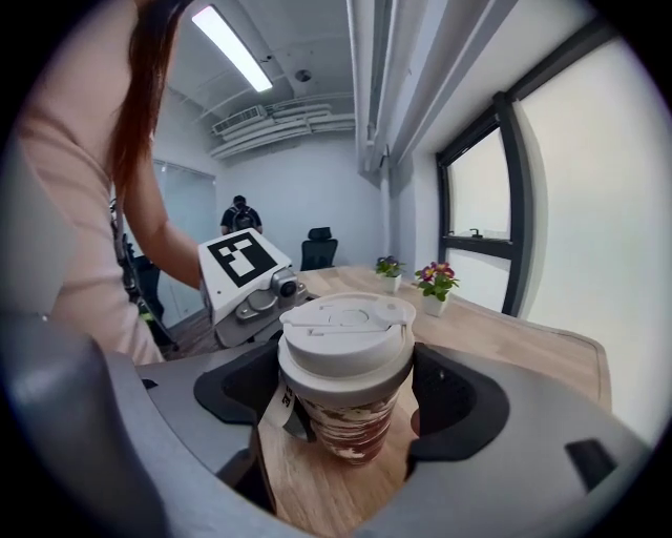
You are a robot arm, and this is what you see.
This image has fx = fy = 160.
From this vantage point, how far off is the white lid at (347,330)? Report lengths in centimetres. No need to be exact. about 9 centimetres
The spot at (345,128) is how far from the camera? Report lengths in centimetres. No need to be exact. about 211 centimetres
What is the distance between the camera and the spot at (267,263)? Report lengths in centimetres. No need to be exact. about 15 centimetres
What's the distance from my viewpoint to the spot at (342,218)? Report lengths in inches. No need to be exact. about 103 inches
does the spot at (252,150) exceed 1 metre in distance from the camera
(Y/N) Y
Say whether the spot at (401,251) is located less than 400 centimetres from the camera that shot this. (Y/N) Y
